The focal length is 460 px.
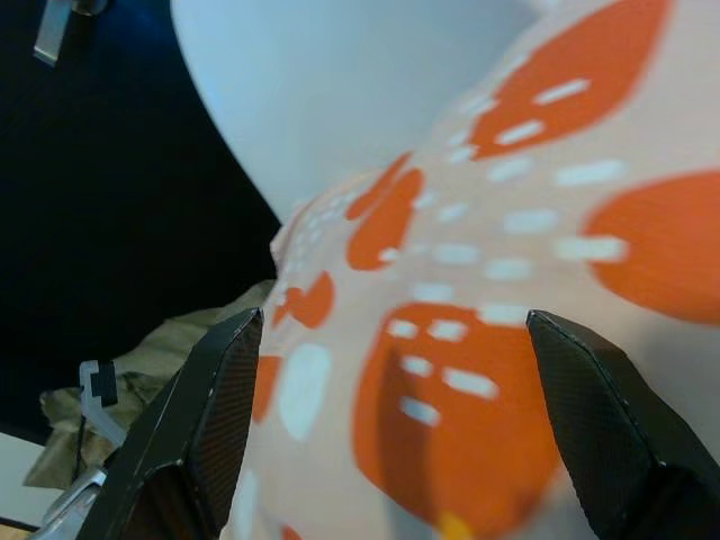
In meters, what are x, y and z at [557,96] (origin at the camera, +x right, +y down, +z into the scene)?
(0.067, -0.057, 0.154)

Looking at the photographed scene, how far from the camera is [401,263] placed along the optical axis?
0.599 ft

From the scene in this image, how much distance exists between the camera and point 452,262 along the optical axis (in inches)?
6.16

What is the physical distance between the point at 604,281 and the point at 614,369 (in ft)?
0.125

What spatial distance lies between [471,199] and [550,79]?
0.165 ft

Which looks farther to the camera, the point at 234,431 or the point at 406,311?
the point at 406,311

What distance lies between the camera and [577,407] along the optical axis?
0.089 m

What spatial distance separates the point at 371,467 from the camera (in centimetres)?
14.1

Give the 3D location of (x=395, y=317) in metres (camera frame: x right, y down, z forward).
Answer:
(0.012, 0.019, 0.163)

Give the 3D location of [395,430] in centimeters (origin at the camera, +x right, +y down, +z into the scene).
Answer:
(1.1, 5.1, 13.9)

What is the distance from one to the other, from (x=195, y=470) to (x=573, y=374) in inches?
2.79

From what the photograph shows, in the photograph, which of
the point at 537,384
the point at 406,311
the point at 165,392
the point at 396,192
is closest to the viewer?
the point at 165,392

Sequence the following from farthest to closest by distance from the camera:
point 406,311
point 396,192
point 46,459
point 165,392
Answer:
point 46,459
point 396,192
point 406,311
point 165,392

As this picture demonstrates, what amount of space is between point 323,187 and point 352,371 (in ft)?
1.161

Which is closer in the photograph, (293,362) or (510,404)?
(510,404)

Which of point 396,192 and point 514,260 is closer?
point 514,260

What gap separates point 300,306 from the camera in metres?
0.241

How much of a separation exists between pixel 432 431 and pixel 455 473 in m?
0.013

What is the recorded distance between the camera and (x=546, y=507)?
102mm

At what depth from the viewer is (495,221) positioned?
0.150 m

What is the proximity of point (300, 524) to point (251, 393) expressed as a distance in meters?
0.086

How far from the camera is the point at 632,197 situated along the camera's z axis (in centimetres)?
11.4

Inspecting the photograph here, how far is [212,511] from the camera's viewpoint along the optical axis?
73mm
